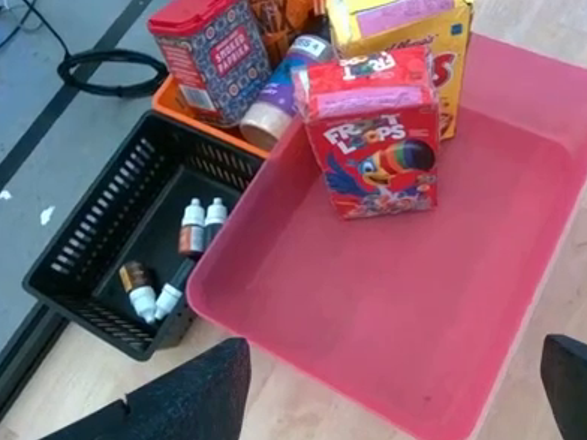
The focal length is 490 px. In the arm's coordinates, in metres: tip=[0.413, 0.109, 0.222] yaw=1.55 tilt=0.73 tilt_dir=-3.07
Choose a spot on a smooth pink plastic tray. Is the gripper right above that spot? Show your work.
Smooth pink plastic tray: pixel (464, 250)
Where the gripper would land: (393, 423)
Error right in the picture ≈ 0.056 m
Error up in the picture ≈ 0.118 m
Picture right, in the arm's axes = (cos(yaw), sin(yaw)) = (cos(1.55), sin(1.55)) = (0.021, 1.000)
Picture up, in the arm's axes = (-sin(yaw), cos(yaw)) = (-1.000, 0.021)
Move = error right * picture right + error up * picture up = 0.056 * (0.021, 1.000) + 0.118 * (-1.000, 0.021) = (-0.117, 0.058) m
Target = tip + move = (0.413, 0.109) + (-0.117, 0.058) = (0.296, 0.167) m
Length of the move = sqrt((-0.117)^2 + 0.058^2) = 0.131 m
Lined up (within 0.02 m)? 0.131 >= 0.02, so no
